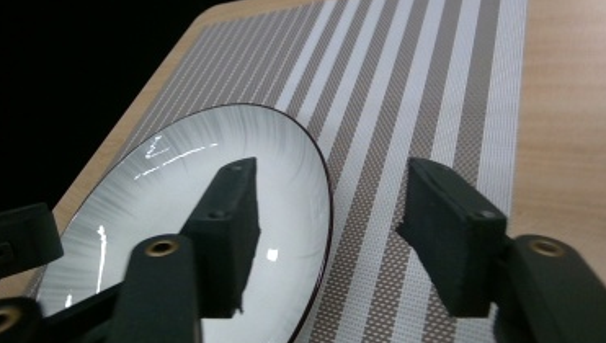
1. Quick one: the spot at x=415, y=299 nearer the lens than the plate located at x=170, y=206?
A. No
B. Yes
B
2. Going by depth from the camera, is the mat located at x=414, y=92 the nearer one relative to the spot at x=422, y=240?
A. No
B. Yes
A
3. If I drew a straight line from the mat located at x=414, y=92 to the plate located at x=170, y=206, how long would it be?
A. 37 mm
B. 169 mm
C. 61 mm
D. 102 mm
B
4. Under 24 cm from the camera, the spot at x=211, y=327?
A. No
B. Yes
B
